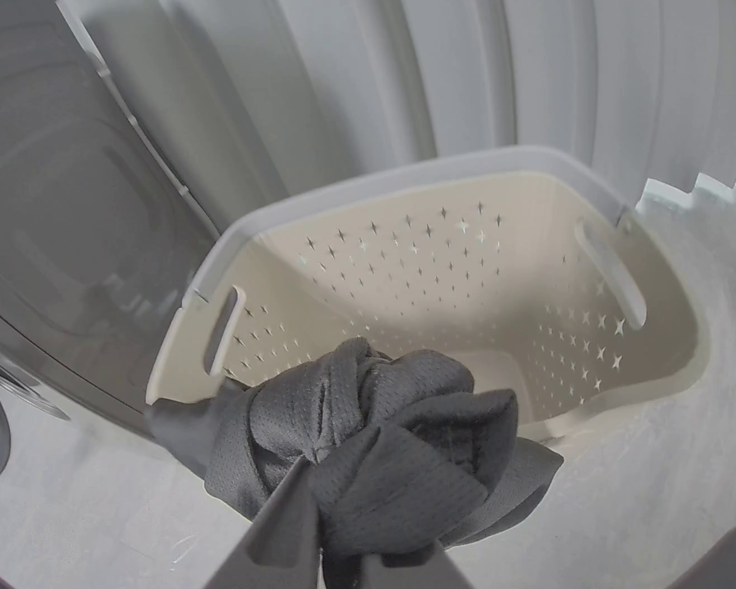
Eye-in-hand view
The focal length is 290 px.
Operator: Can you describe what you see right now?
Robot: My gripper is holding a bunched-up dark grey cloth over the near edge of an empty cream basket with star-shaped holes, standing on a pale floor.
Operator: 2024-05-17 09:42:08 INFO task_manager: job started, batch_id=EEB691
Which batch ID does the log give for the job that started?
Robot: EEB691
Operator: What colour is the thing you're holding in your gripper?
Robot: Dark grey
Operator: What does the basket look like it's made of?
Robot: Plastic
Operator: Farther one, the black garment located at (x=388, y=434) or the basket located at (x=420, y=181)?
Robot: the basket
